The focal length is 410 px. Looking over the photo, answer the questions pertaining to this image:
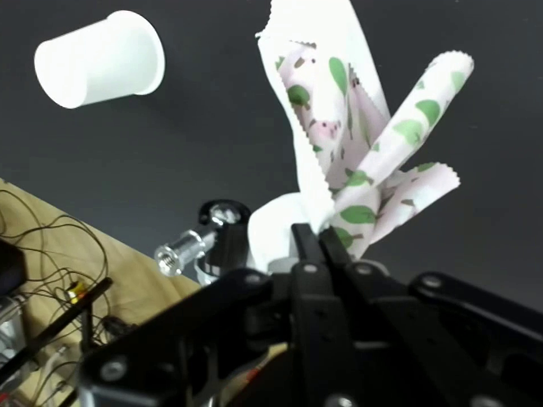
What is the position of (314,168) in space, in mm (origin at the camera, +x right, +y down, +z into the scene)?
(17, -14, 173)

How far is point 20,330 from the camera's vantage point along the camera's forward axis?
2567 millimetres

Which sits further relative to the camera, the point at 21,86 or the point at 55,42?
the point at 21,86

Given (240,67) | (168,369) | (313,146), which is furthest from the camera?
(240,67)

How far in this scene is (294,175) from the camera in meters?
0.460

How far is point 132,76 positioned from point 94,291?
180.4 centimetres

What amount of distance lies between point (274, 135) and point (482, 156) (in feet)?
0.646

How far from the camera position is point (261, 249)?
18.1 centimetres

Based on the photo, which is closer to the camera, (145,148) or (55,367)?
(145,148)

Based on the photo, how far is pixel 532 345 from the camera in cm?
10.3

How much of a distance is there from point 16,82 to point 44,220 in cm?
170.4

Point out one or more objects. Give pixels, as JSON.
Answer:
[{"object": "cloth", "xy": [356, 130]}]

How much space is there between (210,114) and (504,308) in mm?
395

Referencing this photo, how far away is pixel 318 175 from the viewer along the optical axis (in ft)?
0.564

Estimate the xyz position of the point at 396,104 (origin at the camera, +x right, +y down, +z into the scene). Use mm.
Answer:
(112, -90, 387)

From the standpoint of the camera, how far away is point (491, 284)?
0.438 meters

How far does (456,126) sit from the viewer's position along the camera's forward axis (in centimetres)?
37.7

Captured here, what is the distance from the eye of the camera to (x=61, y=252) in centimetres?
209.9
